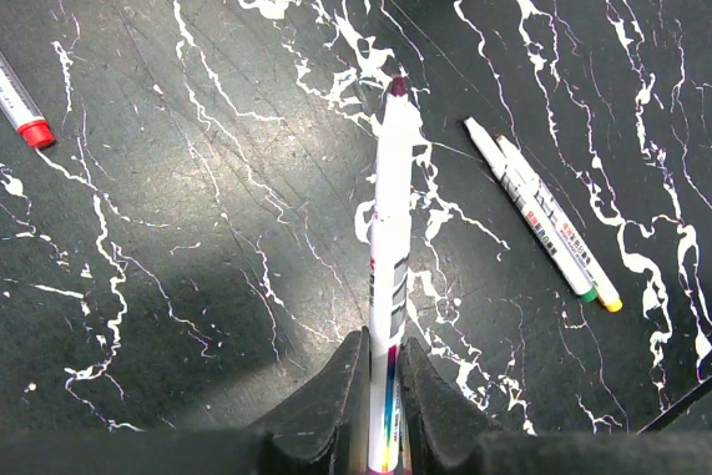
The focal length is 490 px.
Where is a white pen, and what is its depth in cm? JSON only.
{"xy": [505, 173], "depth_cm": 26.1}
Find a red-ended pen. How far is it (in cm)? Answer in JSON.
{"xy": [29, 127], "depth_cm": 18.6}
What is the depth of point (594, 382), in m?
0.305
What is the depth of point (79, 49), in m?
0.196
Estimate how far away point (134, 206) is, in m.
0.208
